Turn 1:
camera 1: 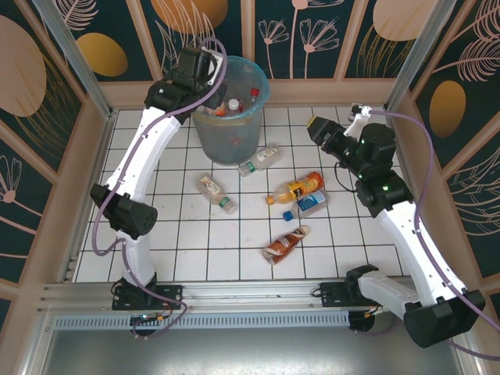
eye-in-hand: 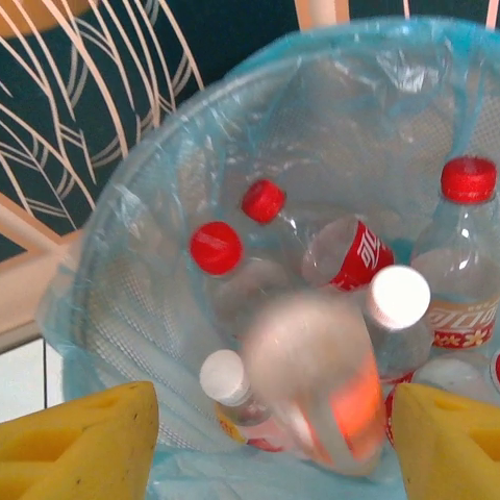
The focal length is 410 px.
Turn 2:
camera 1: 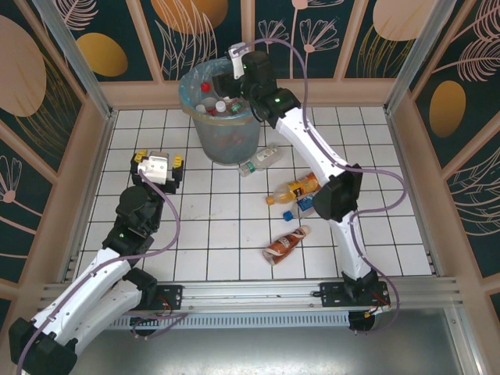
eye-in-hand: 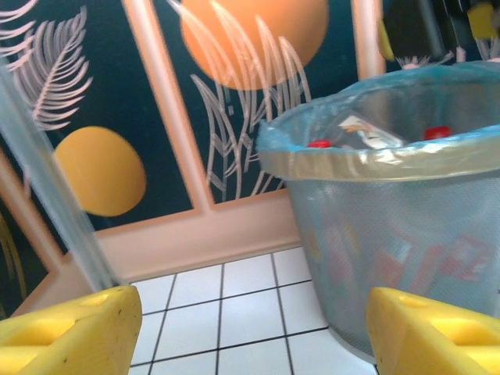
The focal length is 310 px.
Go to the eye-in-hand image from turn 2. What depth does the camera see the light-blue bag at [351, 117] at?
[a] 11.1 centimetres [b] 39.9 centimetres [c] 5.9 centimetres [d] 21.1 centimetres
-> [b] 39.9 centimetres
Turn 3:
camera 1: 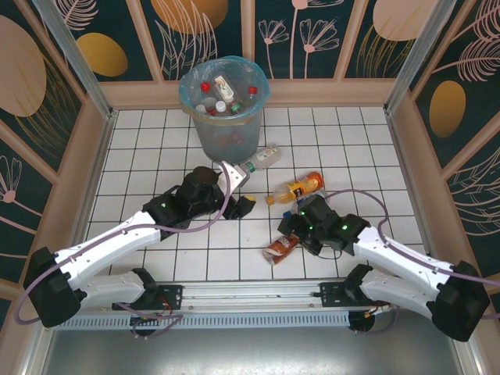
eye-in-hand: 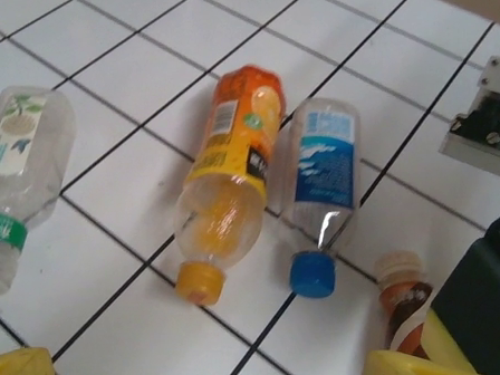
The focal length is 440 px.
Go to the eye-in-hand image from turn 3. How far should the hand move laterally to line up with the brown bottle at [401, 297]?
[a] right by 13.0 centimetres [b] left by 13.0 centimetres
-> [a] right by 13.0 centimetres
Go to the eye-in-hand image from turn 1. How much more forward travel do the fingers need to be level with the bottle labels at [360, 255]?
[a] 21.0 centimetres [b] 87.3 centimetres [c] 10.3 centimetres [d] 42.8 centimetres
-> [a] 21.0 centimetres
